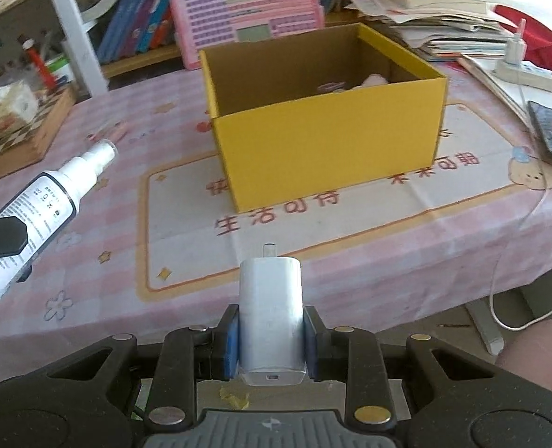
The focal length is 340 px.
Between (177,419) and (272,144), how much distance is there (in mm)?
286

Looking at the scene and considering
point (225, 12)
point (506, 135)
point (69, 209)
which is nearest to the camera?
point (69, 209)

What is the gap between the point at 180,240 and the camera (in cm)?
35.6

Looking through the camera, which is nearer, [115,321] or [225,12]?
[115,321]

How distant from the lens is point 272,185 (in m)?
0.354

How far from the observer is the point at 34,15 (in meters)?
0.708

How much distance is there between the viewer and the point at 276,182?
35.2 centimetres

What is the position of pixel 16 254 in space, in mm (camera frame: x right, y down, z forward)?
(-123, 14, 132)

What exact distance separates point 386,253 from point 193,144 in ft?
1.014

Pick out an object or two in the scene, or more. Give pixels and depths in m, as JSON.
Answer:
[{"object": "white charger plug", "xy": [270, 317], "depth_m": 0.122}, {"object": "wooden chessboard box", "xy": [32, 138], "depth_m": 0.504}, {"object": "open yellow cardboard box", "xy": [327, 138], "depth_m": 0.327}, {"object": "tissue pack", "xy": [6, 108], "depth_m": 0.500}, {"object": "pink keyboard toy", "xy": [245, 11], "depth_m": 0.652}]

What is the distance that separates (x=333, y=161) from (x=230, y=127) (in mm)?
115

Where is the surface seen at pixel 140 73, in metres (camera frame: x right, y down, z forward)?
(-0.318, -0.360, 0.731)

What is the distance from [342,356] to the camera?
8.9cm

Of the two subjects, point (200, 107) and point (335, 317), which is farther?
point (200, 107)

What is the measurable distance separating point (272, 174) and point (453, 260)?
8.22 inches

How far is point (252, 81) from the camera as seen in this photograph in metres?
0.477

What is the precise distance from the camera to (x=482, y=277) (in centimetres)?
37.9

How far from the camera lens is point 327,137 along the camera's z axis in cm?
32.6
